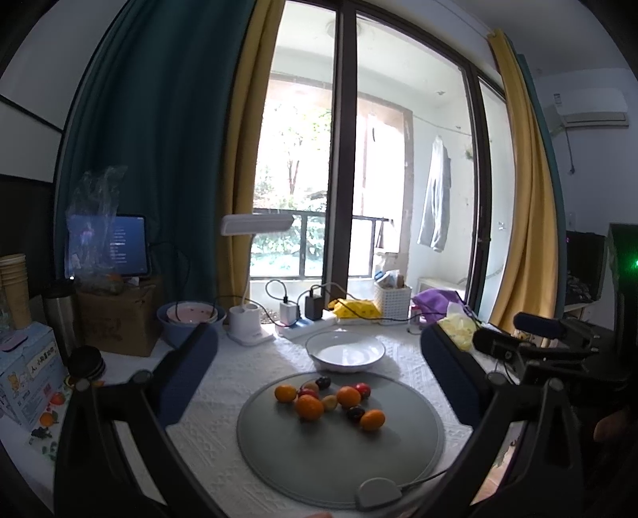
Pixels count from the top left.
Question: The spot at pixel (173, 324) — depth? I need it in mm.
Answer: 414 mm

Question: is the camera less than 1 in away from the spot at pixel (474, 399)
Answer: no

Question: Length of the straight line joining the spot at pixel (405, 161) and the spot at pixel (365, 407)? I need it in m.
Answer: 0.959 m

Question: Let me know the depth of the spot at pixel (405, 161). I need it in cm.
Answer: 96.4 cm

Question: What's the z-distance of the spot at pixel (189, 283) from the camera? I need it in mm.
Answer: 598 mm

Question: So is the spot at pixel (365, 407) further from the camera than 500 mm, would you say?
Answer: no

